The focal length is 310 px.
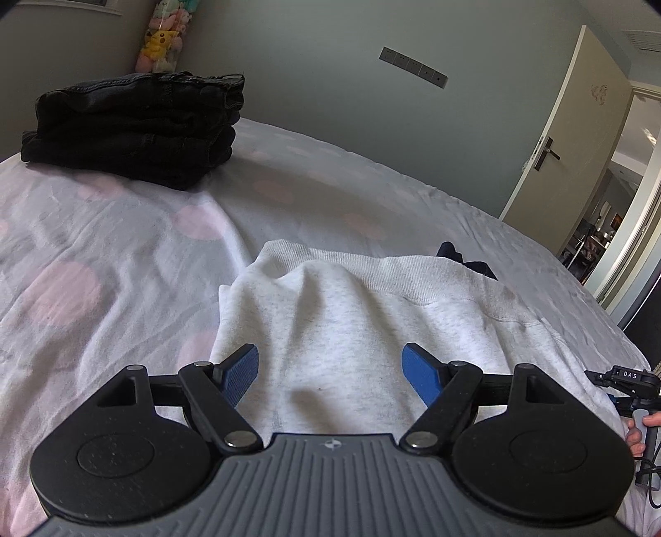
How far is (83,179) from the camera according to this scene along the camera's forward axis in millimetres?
289

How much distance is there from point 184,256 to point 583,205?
8.366 feet

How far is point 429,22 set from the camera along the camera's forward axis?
4.166ft

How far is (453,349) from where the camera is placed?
253 millimetres

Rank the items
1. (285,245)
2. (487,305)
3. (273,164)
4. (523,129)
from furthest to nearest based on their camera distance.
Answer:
(523,129) > (273,164) > (487,305) > (285,245)

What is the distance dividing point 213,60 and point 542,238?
248.8 cm

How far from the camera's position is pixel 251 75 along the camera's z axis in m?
1.47

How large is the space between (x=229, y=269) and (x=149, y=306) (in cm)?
8.5

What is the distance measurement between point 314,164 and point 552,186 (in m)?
1.85

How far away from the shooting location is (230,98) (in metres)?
0.35

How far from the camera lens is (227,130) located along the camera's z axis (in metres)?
0.43

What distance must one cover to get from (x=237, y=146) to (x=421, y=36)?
4.981 feet

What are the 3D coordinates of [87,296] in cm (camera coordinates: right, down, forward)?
(-18.5, 1.5, 17.9)

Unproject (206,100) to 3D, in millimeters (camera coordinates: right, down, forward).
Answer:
(-154, -216, 310)

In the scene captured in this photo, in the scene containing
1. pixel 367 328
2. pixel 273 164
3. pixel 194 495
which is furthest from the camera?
pixel 273 164

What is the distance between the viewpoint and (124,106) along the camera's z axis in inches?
11.16

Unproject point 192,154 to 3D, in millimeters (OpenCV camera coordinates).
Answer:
(-171, -150, 329)

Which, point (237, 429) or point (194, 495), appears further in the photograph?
point (237, 429)

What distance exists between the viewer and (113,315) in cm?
18.0

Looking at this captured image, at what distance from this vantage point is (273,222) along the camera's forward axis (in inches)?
14.55

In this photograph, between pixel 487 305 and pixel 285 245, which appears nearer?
pixel 285 245

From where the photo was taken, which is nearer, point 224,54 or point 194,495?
point 194,495

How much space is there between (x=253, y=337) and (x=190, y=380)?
104 mm
